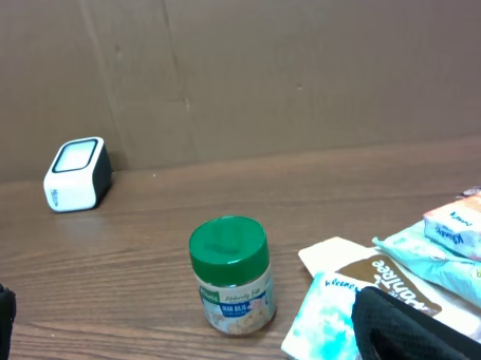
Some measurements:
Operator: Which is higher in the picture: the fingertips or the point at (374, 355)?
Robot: the fingertips
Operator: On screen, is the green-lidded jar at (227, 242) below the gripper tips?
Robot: no
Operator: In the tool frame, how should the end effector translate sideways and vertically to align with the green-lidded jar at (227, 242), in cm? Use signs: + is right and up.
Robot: [3, -9]
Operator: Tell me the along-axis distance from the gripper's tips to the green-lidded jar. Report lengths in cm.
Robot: 16
